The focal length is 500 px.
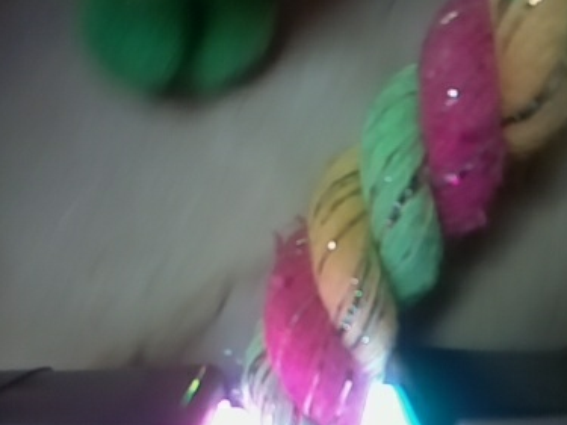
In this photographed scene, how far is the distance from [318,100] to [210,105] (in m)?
0.016

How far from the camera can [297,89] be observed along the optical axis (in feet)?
0.243

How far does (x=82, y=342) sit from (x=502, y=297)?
0.207ft

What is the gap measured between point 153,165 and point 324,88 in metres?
0.028

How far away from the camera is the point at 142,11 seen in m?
0.061

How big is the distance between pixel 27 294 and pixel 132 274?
0.059 feet

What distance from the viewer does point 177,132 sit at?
77mm

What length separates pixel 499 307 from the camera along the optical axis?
70 millimetres

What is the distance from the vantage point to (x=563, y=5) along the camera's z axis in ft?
0.169

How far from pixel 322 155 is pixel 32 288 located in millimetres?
50

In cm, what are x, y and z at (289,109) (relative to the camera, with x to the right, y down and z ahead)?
(0.1, -1.5, 7.4)

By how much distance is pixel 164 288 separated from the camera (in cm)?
7.5

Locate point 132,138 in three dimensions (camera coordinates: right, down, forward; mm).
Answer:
(-24, -12, 78)

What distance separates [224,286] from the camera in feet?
0.243

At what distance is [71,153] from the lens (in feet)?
0.260

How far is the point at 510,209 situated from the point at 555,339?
0.064 ft

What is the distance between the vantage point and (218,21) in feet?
0.207

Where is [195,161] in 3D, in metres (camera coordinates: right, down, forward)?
(-0.013, -0.008, 0.076)
